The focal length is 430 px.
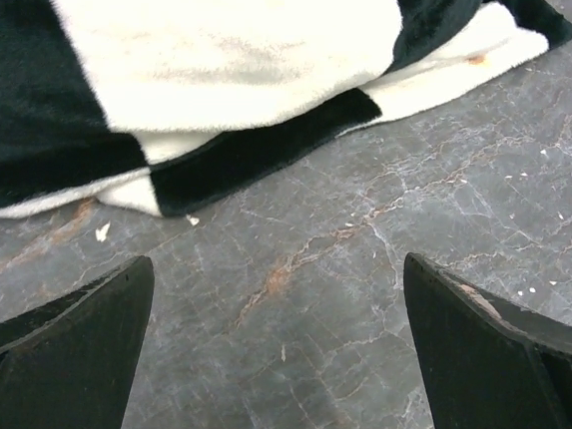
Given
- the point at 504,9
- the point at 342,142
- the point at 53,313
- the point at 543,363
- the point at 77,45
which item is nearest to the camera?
the point at 543,363

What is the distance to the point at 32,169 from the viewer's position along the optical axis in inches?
8.12

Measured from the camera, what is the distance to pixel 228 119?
0.707 ft

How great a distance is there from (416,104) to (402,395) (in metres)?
0.179

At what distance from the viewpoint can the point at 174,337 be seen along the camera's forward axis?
203mm

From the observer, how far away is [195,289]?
0.707 feet

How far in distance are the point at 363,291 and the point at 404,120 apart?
0.124 meters

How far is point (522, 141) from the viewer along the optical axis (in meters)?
0.280

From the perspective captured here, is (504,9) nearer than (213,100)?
No

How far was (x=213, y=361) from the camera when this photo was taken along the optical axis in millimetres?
199

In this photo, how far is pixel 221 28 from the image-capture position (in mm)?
183

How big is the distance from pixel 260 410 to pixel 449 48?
261 millimetres

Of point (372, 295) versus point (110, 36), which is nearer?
point (110, 36)

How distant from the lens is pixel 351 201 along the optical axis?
248mm

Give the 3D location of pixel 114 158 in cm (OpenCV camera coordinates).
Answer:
(-8.4, -2.8, 21.1)

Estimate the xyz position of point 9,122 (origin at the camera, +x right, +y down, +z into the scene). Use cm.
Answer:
(-12.4, -4.1, 19.1)

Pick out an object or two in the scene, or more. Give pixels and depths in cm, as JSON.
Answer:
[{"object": "black-and-white checked cloth", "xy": [203, 61], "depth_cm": 19.1}]

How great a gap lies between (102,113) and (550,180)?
0.258m
